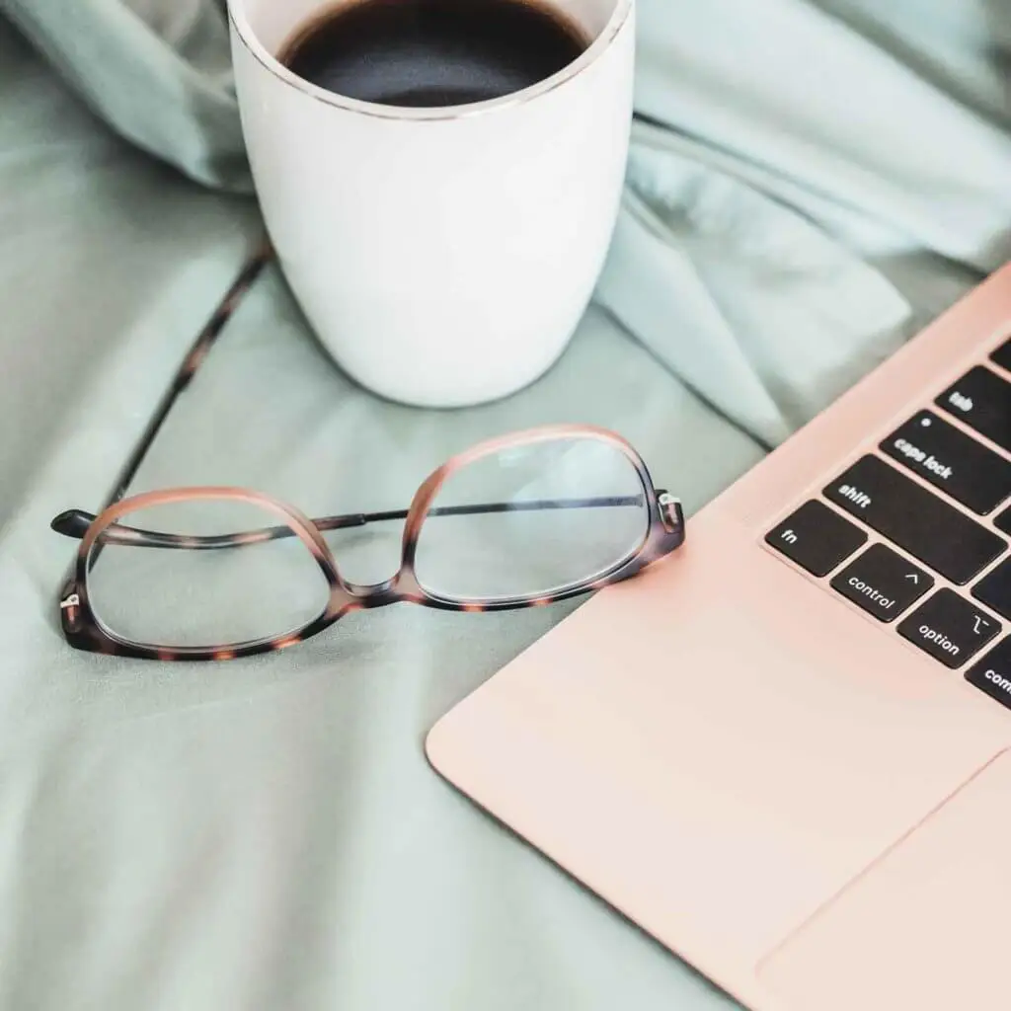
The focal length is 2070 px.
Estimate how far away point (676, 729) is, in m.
0.393
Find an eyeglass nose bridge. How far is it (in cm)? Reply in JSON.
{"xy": [376, 590], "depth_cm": 41.7}
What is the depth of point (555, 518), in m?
0.436
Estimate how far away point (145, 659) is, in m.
0.414
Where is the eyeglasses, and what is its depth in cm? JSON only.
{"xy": [299, 583], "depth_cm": 42.7}
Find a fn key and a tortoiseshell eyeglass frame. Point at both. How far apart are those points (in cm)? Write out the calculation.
Fn key: at (816, 538), depth: about 41.7 cm
Tortoiseshell eyeglass frame: at (309, 536), depth: about 41.2 cm
Difference across the image: about 10.2 cm
Depth difference = 41.7 - 41.2 = 0.5 cm
Distance = sqrt(difference across the image^2 + depth difference^2) = sqrt(10.2^2 + 0.5^2) = 10.2 cm
